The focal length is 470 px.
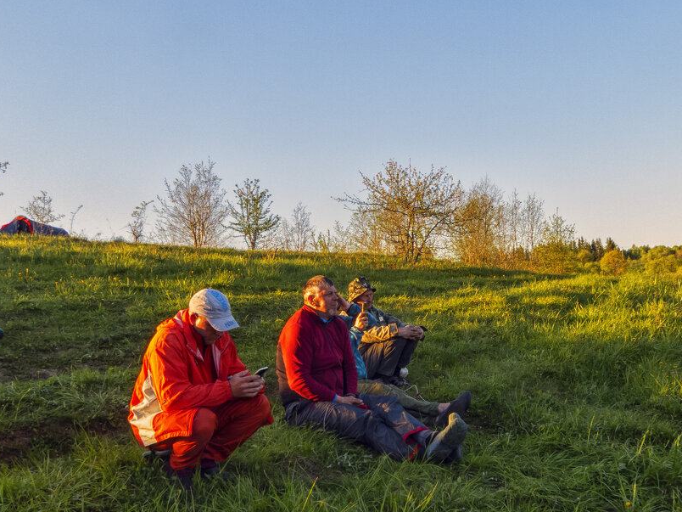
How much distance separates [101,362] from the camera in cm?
632

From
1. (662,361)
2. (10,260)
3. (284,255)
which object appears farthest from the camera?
(284,255)

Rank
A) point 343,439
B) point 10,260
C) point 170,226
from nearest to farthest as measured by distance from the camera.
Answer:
point 343,439, point 10,260, point 170,226

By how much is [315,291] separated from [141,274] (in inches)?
357

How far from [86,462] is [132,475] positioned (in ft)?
1.24

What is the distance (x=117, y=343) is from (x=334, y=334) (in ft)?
13.6

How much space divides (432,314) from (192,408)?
6.47m

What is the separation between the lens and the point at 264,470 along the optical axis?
10.8 ft

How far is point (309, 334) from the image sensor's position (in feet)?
14.1

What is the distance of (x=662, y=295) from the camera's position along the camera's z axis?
27.8ft

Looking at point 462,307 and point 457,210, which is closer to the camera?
point 462,307

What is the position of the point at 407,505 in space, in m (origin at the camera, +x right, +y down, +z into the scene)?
(0.40, 1.50, 2.75)

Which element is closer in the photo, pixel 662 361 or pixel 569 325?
pixel 662 361

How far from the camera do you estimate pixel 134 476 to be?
3.14 meters

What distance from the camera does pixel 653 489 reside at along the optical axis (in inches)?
121

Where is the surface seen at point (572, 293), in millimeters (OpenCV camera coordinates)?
(5035, 823, 9916)

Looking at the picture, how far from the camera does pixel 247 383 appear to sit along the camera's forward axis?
10.1 feet

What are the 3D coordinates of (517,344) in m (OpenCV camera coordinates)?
(2.62, 1.32, 6.79)

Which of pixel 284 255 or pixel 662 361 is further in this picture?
pixel 284 255

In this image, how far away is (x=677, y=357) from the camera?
598 cm

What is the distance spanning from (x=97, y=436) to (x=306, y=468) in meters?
1.74

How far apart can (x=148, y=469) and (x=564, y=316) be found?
23.5 ft

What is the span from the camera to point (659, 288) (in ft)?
30.1
